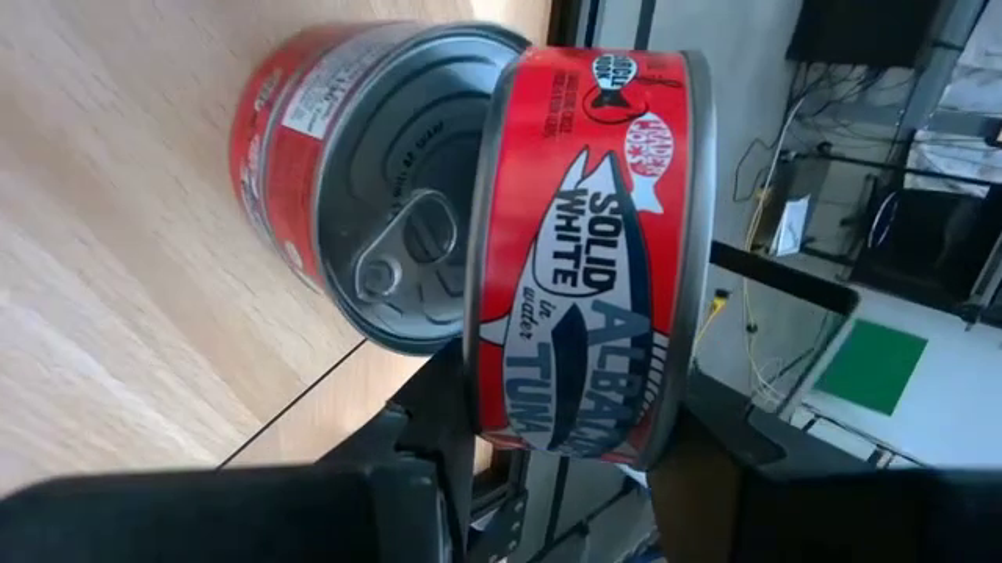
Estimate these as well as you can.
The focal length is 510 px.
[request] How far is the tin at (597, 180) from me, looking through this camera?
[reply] about 75mm
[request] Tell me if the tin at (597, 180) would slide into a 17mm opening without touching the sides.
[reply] nope
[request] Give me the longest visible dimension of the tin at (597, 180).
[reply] about 69mm
